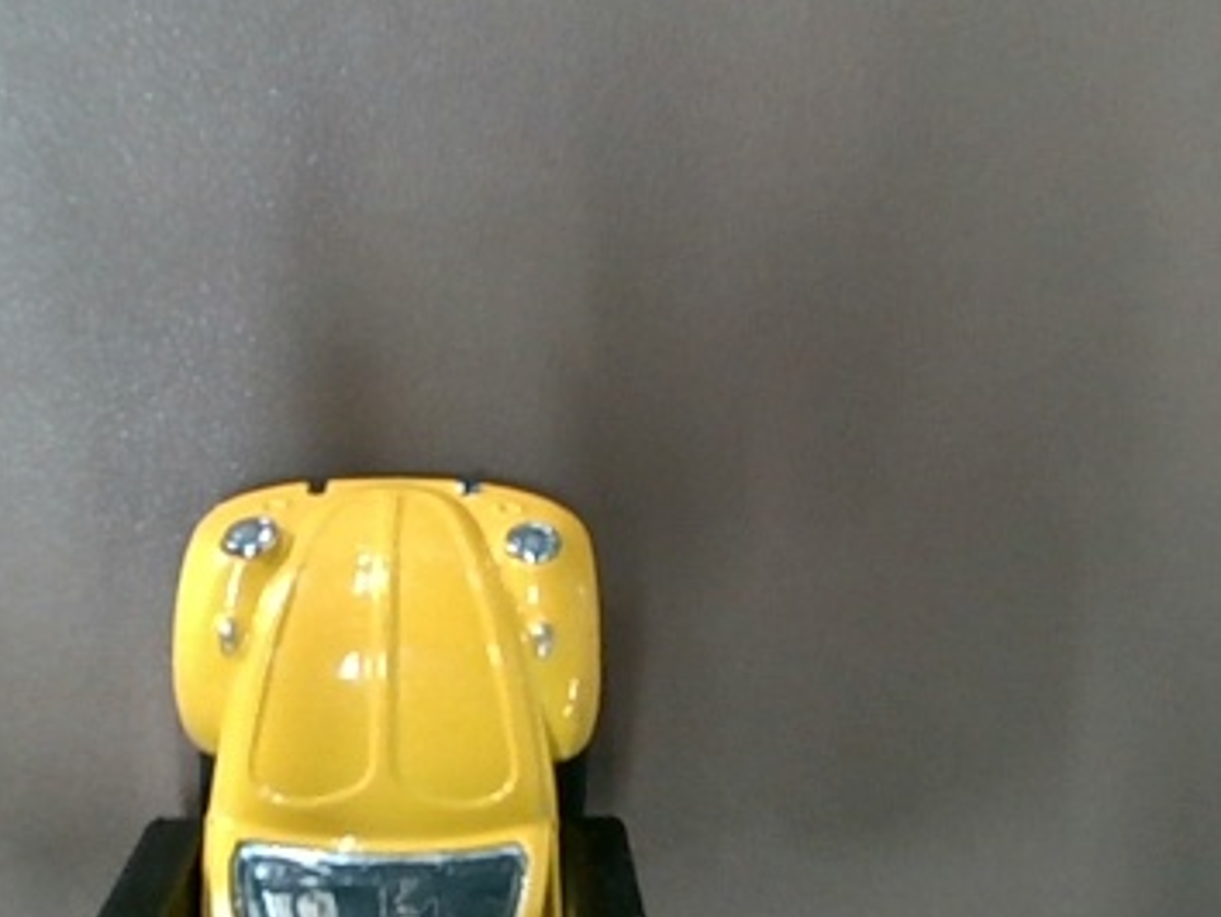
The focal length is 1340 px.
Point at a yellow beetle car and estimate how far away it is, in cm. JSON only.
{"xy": [381, 636], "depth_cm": 14.3}
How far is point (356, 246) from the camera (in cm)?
15.4
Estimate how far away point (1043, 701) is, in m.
0.165
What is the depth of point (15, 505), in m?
0.156
